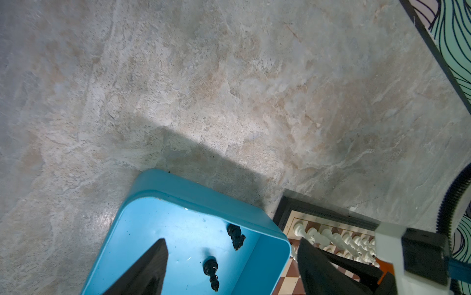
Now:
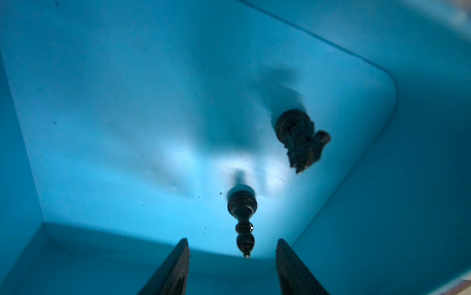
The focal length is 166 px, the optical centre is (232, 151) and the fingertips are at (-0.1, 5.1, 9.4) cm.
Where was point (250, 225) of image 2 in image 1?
[216, 276]
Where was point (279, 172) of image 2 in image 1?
[227, 248]
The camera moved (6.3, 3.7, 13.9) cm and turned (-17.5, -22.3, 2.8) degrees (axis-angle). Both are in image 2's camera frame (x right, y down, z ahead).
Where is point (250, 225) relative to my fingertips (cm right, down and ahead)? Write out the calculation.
Same point in image 1: (216, 276)
Lens distortion: small
Corrected for the turn = (216, 276) rotated by (17.5, 22.3, -2.8) degrees = (284, 212)
Disparity in x = 284 - 250 = 34 px
Pixels from centre = 284 - 232 = 52 px
Depth = (focal length · move right - pixels from centre · move ahead) / disparity = (166 · 6.3 - 52 · 13.9) / 34 = (1045.8 - 722.8) / 34 = 323 / 34 = 9.5 cm
Right of the camera ≈ 1.0 cm
Down from the camera ≈ 4.0 cm
From the fingertips = (right, down, depth) - fingertips = (1.0, 4.0, 9.5) - (-0.1, 5.1, 9.4) = (1.1, -1.1, 0.1) cm
Would closing now pinch that exact spot? maybe
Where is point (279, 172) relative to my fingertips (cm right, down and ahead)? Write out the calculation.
Same point in image 1: (227, 248)
Lens distortion: small, but non-square pixels can throw off triangulation
Depth ≈ 10.2 cm
Right of the camera = (x - centre x) · depth / focal length = (279 - 232) · 10.2 / 166 = 2.9 cm
Down from the camera = (y - centre y) · depth / focal length = (172 - 151) · 10.2 / 166 = 1.3 cm
From the fingertips = (right, down, depth) - fingertips = (2.9, 1.3, 10.2) - (-0.1, 5.1, 9.4) = (3.0, -3.8, 0.8) cm
Would closing now pinch that exact spot? no
